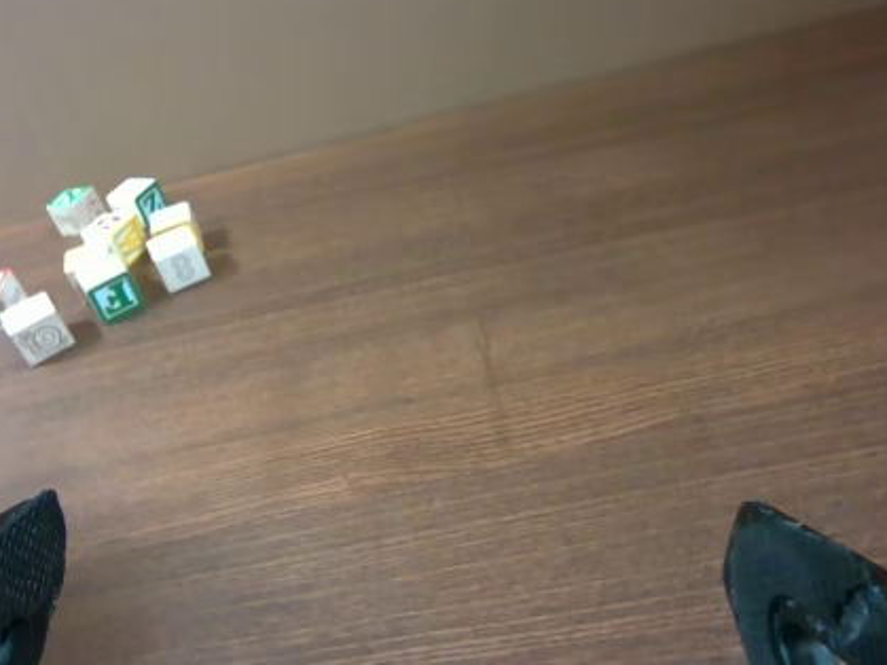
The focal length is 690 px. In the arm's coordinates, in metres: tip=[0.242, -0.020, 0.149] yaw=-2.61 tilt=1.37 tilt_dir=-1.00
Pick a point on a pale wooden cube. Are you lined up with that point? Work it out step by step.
Pale wooden cube: pixel (32, 325)
Where the gripper would land, going straight down: below the image
Offset right in the image ≈ -0.257 m
Offset up in the image ≈ 0.266 m
Image right, in the arm's axes = (cos(yaw), sin(yaw)) = (cos(-2.61), sin(-2.61)) = (-0.862, -0.507)
Image up, in the arm's axes = (-sin(yaw), cos(yaw)) = (0.507, -0.862)
Move = offset right × image right + offset up × image up = -0.257 × (-0.862, -0.507) + 0.266 × (0.507, -0.862) = (0.356, -0.099) m
Target = tip + move = (0.242, -0.020) + (0.356, -0.099) = (0.598, -0.119) m
Length of the move = √(0.356² + (-0.099)²) = 0.370 m
Lined up (within 0.02 m)? 0.370 ≥ 0.02, so no
